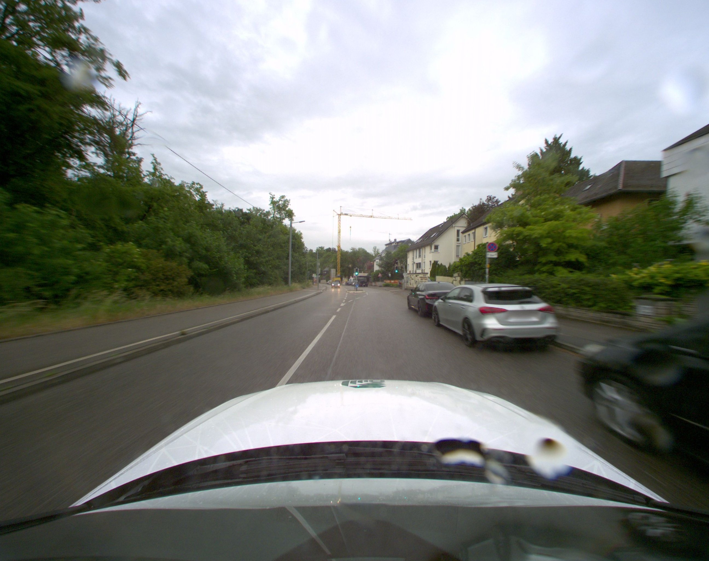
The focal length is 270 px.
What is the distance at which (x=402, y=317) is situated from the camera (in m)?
10.8

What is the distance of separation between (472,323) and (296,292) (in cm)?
2570

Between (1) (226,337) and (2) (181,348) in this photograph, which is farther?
(1) (226,337)

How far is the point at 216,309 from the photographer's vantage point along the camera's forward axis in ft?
40.8

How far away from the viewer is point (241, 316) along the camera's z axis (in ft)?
35.5

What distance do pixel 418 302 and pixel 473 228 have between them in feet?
89.4

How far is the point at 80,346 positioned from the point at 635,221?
1730cm

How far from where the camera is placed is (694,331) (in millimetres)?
1971

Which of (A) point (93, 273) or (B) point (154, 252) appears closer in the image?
(A) point (93, 273)

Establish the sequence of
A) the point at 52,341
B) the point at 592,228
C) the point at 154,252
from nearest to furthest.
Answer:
the point at 52,341
the point at 592,228
the point at 154,252

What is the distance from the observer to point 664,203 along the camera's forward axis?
8846mm

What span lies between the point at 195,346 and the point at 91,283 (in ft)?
22.5

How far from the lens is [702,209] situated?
9.69 m

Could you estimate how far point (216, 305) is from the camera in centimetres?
1399

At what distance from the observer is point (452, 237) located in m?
47.1

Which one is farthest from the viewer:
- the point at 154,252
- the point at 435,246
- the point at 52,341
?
the point at 435,246

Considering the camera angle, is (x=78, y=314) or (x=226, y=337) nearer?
(x=226, y=337)

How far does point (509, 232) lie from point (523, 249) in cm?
171

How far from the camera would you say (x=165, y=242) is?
14.6m

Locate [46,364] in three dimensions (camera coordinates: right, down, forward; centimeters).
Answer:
(-529, 143, 448)

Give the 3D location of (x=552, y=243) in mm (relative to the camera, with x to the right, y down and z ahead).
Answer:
(8808, -1588, 12131)

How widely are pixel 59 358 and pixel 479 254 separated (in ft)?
55.7

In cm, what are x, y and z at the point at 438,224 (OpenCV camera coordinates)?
(1723, -1167, 5760)
